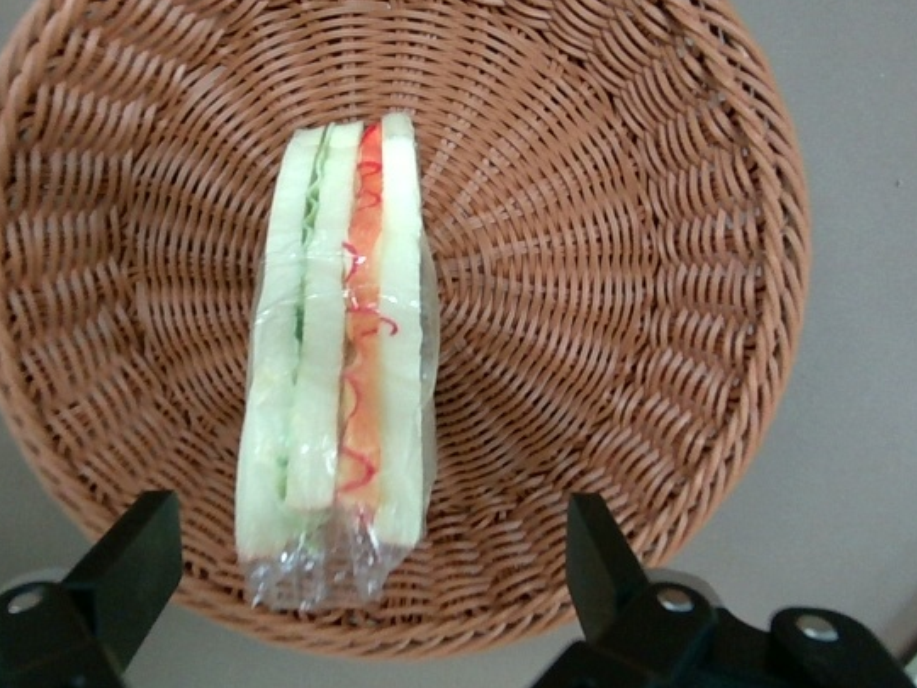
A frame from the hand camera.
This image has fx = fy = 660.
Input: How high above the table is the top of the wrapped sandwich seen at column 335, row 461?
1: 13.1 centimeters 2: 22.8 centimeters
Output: 1
